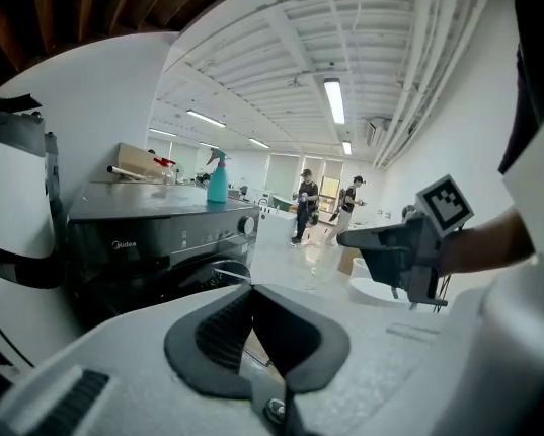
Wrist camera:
Please report the distance between the lens and the washing machine @ (161,241). Report lengths in m. Number only.
0.28
what's the real distance the washing machine @ (161,241) to pixel (308,269)
Report lengths in m. Number only.
2.42
By what amount is pixel (305,116) deeper than pixel (254,87)? Report lengths in m. Number only.
0.82
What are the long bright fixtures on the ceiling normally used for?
Lighting the room
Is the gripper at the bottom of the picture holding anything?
No, the gripper doesn't appear to be holding anything.
Is it the case that pixel (339,115) is closer to the camera than pixel (297,248)?
yes
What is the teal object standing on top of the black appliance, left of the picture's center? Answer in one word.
Bottle
